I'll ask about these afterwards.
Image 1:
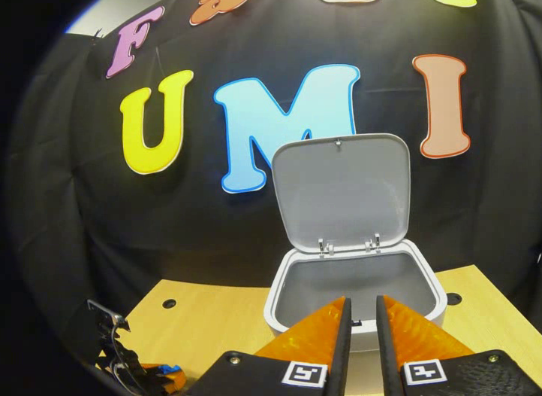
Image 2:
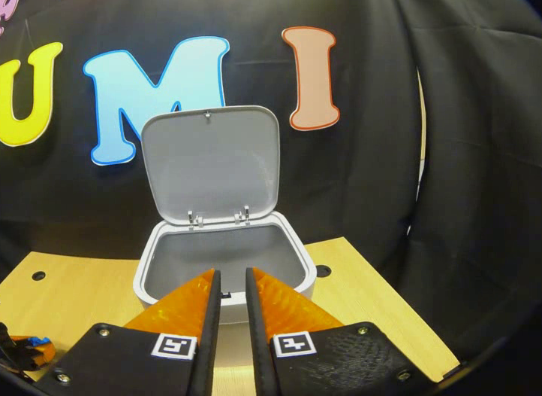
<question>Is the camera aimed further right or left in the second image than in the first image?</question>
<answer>Right.</answer>
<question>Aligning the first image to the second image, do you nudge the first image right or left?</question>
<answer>Left.</answer>
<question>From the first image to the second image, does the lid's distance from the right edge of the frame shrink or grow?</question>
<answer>Grow.</answer>
